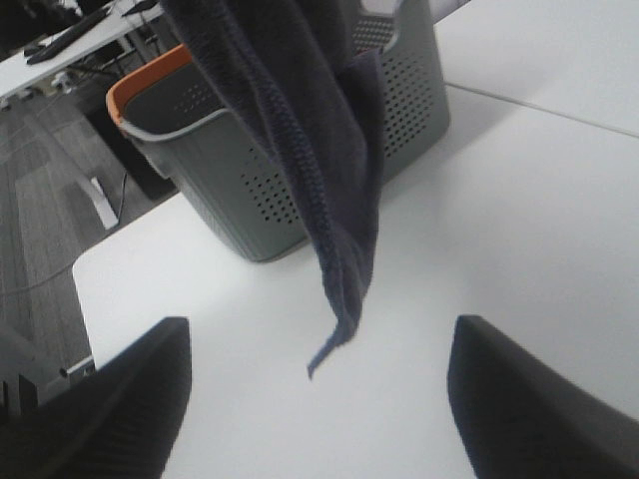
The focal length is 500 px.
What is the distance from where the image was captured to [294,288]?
519 mm

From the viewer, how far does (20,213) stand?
2471mm

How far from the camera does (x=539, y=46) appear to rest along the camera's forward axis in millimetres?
681

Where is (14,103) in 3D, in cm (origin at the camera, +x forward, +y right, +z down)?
(169.8, -102.7, -40.1)

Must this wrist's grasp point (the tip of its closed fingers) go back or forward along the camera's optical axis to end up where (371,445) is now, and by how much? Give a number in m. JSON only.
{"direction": "forward", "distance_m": 0.255}

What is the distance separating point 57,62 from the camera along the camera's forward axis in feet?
5.261

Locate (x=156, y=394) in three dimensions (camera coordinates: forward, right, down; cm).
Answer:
(9.7, -3.1, 3.3)

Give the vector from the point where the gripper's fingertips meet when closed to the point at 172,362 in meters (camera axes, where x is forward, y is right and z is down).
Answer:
(-0.015, -0.031, -0.002)

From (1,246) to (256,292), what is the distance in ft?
7.321

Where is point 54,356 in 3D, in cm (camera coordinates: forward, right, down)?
(163.2, -85.8, 43.5)

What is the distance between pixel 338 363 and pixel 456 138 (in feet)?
1.041

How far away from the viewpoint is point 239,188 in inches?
19.29

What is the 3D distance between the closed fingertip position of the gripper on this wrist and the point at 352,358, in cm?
32.9

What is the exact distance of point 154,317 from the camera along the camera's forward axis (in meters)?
0.564

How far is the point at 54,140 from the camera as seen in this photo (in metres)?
1.941

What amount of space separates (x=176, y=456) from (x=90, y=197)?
1.962 meters

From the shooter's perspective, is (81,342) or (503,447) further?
(81,342)

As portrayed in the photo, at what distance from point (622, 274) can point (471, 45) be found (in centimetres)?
45.8

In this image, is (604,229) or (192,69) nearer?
(604,229)

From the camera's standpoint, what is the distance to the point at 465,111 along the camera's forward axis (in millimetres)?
637

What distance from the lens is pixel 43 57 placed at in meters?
1.648

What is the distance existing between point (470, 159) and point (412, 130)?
7.3 cm

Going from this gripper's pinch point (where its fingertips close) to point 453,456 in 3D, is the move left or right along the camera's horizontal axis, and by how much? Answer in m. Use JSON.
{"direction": "right", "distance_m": 0.093}

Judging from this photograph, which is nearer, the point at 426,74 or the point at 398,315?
the point at 398,315

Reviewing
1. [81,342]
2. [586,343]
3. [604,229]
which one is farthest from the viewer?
[81,342]

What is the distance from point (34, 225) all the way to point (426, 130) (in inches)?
89.11

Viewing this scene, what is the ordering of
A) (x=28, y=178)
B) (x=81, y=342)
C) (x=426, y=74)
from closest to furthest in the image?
(x=426, y=74) < (x=81, y=342) < (x=28, y=178)
